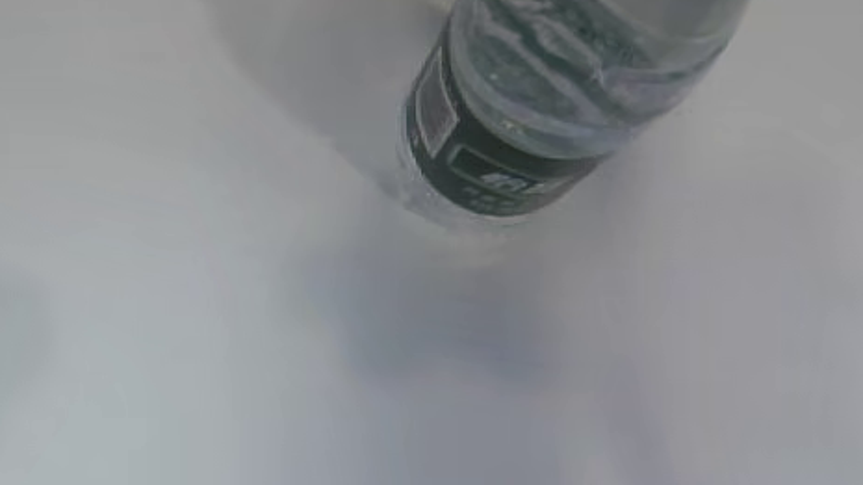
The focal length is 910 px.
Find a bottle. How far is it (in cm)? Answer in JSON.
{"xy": [572, 43], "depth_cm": 18.7}
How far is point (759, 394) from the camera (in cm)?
30.0
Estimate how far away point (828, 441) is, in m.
0.30
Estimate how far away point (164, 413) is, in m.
0.28
